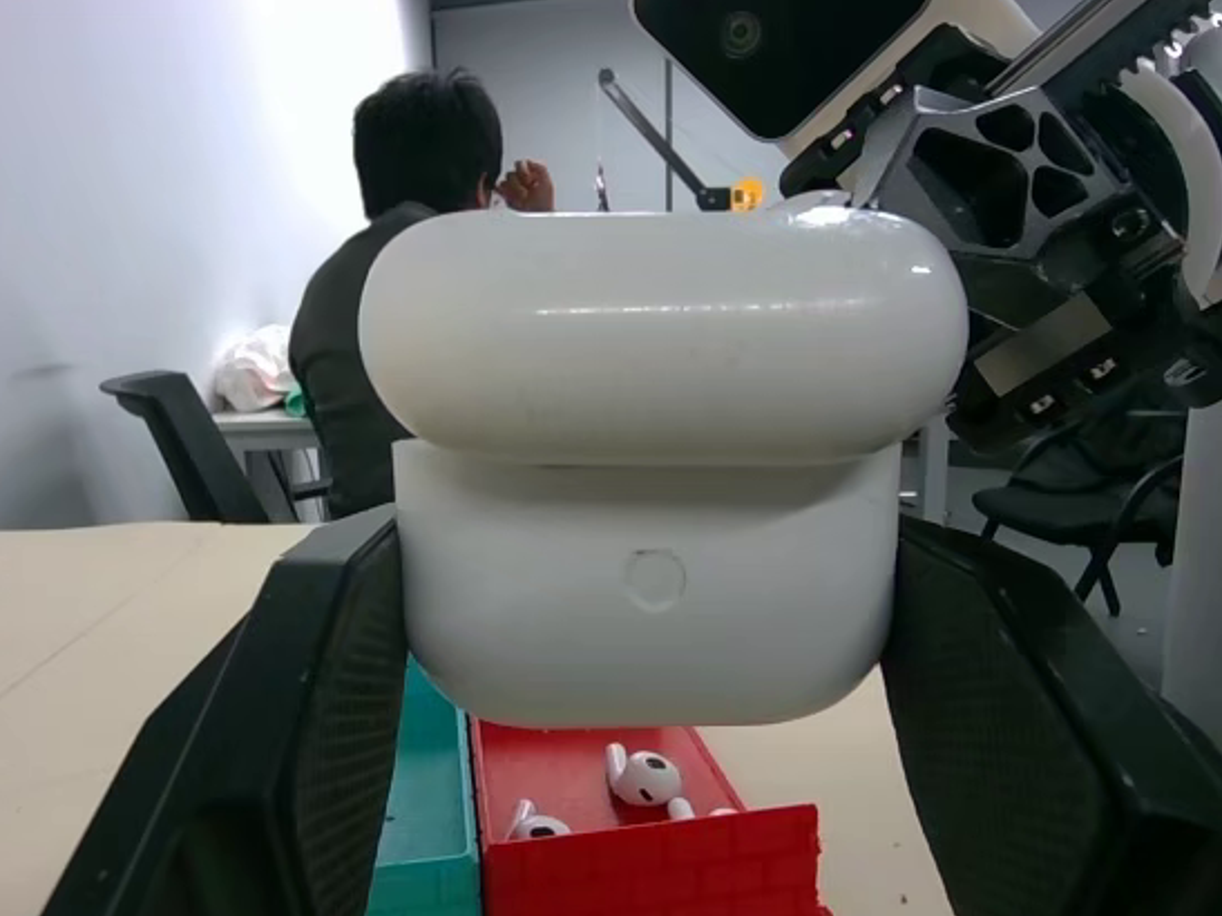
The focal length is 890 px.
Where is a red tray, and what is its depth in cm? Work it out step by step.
Location: (640, 894)
Edge pixels: (483, 859), (817, 836)
Span in pixels = sqrt((817 - 483)**2 + (859 - 836)**2) = 335 px
True span ~ 7.6 cm
Distance = focal length * true span / span in pixels = 890 * 7.6 / 335 = 20.2 cm
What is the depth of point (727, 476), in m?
0.083
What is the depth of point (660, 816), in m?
0.261
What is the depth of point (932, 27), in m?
0.147
